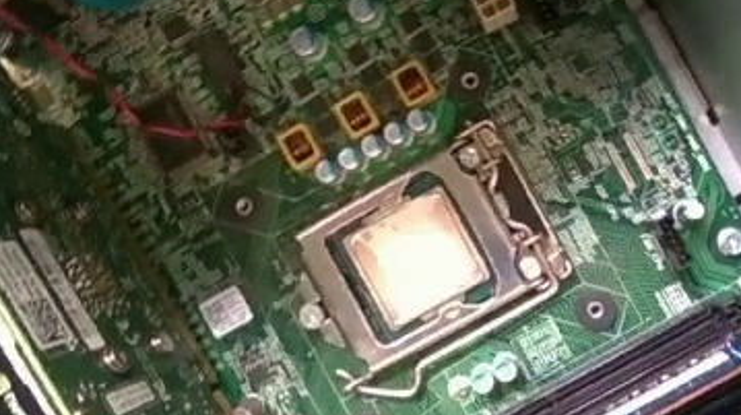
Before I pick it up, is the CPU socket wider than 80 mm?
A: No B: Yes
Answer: A: No
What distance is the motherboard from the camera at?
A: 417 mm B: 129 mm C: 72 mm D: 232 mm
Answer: D: 232 mm
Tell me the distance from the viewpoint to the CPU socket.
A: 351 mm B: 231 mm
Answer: B: 231 mm
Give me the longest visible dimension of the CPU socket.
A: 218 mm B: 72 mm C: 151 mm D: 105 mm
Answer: B: 72 mm
